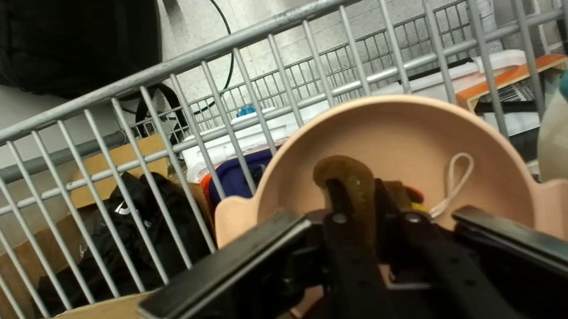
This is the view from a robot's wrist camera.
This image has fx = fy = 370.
Check whether the distance from the camera to the brown doll at (361, 177) is below 10 cm. Write 1 for yes and 0 for no.
Answer: 0
In the actual world, the spot at (317, 127) is how far from the pinkish beige bowl at (400, 132), in centimeters? Answer in a sentence.
Answer: The spot at (317, 127) and the pinkish beige bowl at (400, 132) sit about 3.8 cm from each other.
How far into the scene is the pinkish beige bowl at (400, 132), counting from the camera, in centimeters? Answer in a sentence.
Answer: From the viewpoint of this photo, the pinkish beige bowl at (400, 132) is 16.7 cm away.
How far from the camera would you say the spot at (130, 9) is, in centimeters? Answer in a sentence.
Answer: From the lens, the spot at (130, 9) is about 77.4 cm away.
What's the camera depth reading for the spot at (443, 262), in centimeters? Tell me briefly.
Answer: The depth of the spot at (443, 262) is 9.5 cm.
Assess if the spot at (461, 61) is at a larger distance from the camera than the spot at (446, 195). Write 1 for yes and 0 for no.
Answer: 1
Looking at this photo, what's the depth of the spot at (198, 174), in centimeters? Answer in a sentence.
Answer: The camera is separated from the spot at (198, 174) by 65.3 cm.
